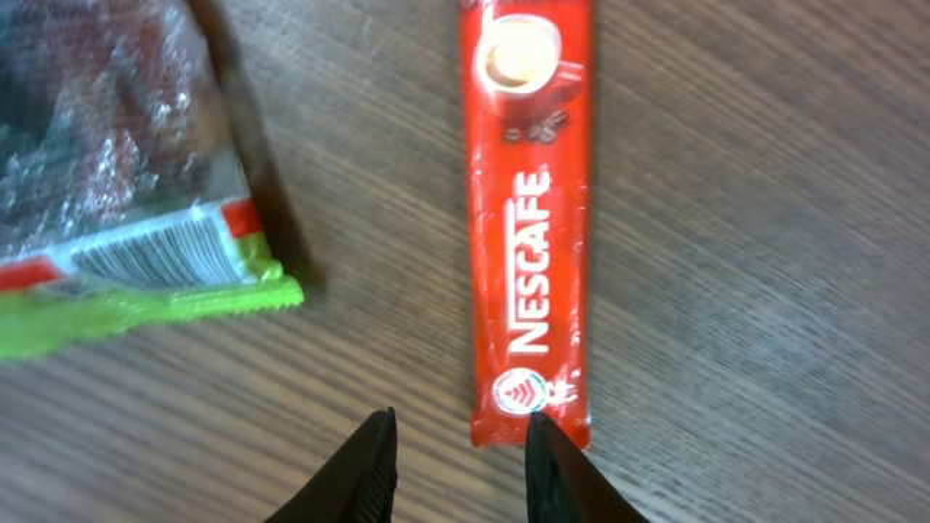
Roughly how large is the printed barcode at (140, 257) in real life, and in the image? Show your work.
True span ≈ 3.3 cm
Edges: (74, 263), (225, 251)
Apparent span = √((225 − 74)² + (263 − 251)²) = 151 px
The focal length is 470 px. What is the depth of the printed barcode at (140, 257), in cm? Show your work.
Depth = focal length × true span / apparent span = 470 × 3.3 / 151 = 10.3 cm
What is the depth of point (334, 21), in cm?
11.3
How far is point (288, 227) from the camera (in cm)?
12.8
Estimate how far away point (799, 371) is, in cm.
13.3
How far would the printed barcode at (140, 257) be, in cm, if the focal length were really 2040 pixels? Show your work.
Depth = focal length × true span / apparent span = 2040 × 3.3 / 151 = 44.6 cm
